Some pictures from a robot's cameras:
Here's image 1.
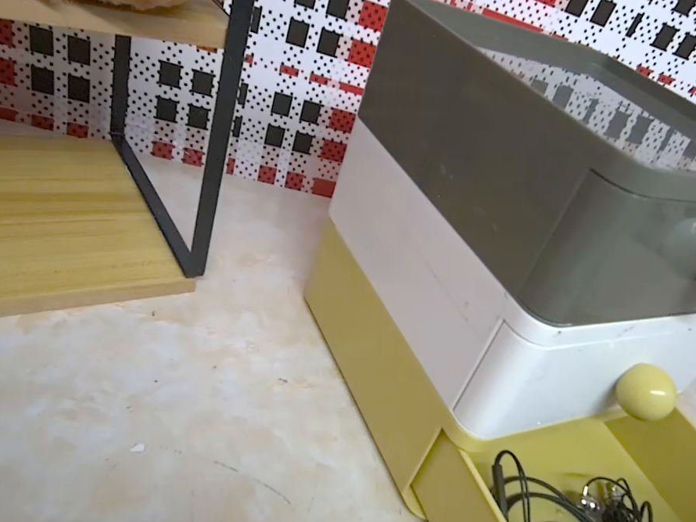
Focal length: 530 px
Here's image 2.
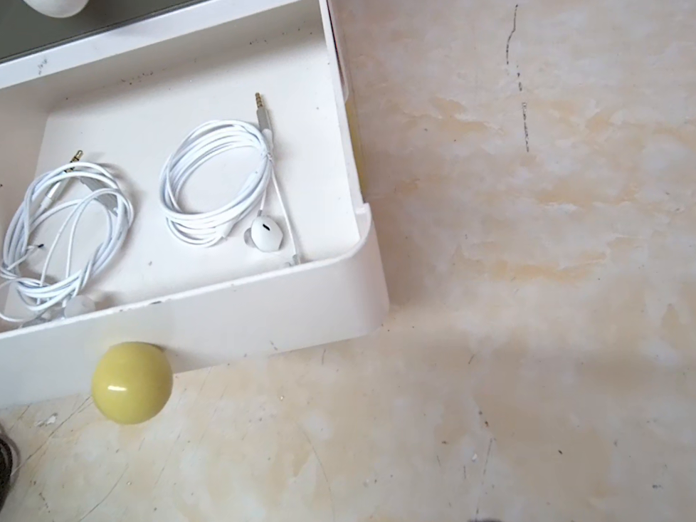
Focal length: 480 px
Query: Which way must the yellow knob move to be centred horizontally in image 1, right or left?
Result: Left.
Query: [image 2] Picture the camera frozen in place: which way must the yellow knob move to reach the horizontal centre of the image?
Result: Right.
